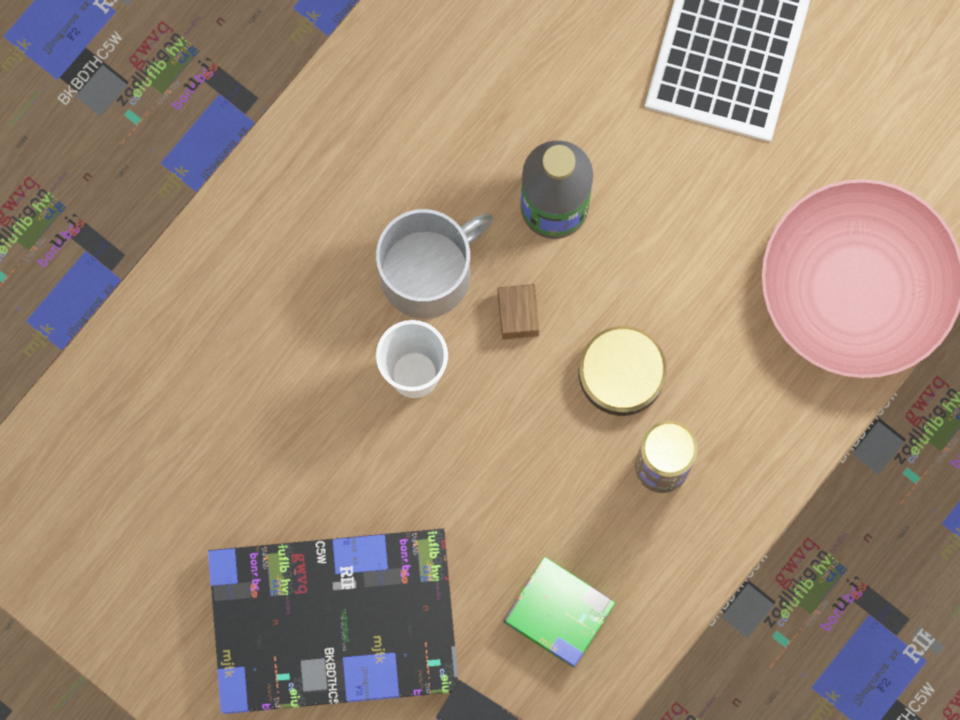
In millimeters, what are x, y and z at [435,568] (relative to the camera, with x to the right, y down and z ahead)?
(-43, 201, 3022)

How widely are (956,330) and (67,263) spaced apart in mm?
1104

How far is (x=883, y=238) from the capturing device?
3096mm

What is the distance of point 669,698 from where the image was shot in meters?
3.796

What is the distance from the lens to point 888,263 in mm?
3096

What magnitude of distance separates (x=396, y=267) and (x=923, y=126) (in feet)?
1.785

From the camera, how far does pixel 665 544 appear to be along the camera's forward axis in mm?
3055

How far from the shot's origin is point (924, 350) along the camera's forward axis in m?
3.038

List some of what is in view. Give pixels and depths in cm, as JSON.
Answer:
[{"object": "book", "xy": [333, 621], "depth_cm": 301.4}, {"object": "bowl", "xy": [862, 278], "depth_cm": 309.4}]

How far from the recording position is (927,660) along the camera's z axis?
3.803 meters

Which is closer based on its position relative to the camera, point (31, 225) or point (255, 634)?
point (255, 634)

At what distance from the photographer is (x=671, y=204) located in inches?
122.46

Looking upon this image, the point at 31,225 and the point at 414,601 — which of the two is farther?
the point at 31,225

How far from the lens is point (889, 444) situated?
384.6 cm

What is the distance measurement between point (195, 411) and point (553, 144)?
1.463 feet

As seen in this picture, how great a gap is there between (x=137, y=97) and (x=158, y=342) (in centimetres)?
89.5

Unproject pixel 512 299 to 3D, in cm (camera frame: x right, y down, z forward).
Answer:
(3.2, -5.9, 306.0)
